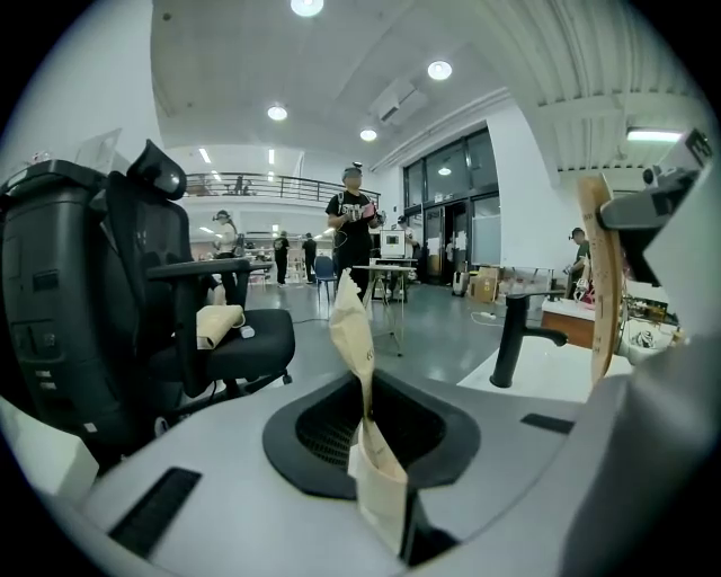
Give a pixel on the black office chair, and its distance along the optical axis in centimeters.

(255, 356), 40 cm

